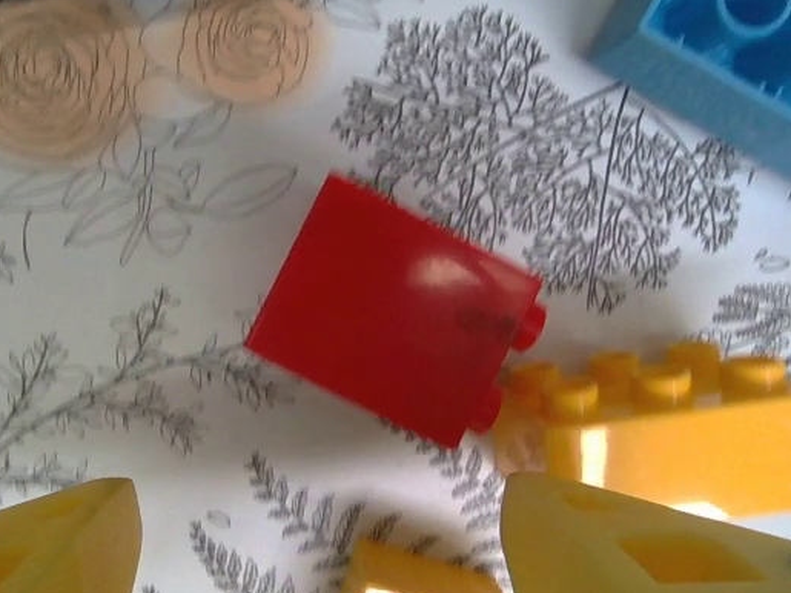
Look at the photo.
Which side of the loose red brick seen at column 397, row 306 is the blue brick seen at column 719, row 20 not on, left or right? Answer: left
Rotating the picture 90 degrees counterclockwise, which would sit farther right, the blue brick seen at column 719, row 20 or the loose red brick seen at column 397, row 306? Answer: the loose red brick
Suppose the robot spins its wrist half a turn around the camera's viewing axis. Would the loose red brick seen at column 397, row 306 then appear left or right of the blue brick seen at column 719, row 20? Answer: right
